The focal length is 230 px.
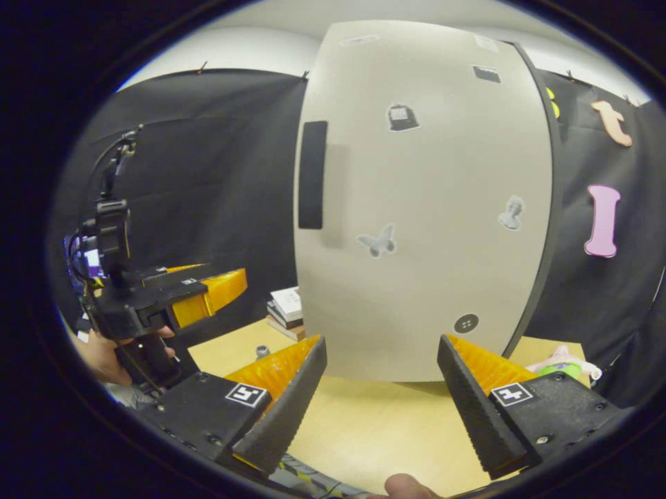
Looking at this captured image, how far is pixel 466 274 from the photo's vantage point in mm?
247

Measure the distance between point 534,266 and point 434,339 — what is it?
0.196 meters

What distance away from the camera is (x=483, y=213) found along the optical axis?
0.735 ft

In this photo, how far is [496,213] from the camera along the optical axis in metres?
0.220

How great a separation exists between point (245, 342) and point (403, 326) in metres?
0.565

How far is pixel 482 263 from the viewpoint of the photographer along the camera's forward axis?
23.8cm

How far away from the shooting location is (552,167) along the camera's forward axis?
177 millimetres

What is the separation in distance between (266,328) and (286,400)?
0.709 m

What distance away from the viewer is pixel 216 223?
913 millimetres

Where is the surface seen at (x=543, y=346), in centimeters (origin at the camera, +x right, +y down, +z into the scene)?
(66.7, 37.2, 41.1)

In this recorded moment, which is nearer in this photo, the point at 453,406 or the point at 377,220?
the point at 377,220

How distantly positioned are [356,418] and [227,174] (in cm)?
111.5

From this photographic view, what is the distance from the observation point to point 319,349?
0.457ft

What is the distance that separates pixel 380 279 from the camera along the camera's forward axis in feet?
0.897

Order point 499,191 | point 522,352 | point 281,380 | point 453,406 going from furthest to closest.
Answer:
point 522,352 → point 453,406 → point 499,191 → point 281,380

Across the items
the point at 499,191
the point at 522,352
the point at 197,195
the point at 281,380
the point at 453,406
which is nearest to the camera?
the point at 281,380

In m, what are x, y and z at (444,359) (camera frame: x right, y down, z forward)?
(0.069, 0.082, 0.115)

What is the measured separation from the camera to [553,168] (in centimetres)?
17.6

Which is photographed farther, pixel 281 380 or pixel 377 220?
pixel 377 220

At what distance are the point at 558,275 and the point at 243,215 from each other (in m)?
1.324

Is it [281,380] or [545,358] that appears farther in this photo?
[545,358]

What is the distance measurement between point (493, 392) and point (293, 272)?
114.0 cm

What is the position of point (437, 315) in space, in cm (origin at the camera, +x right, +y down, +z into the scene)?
(14.0, 10.4, 26.8)
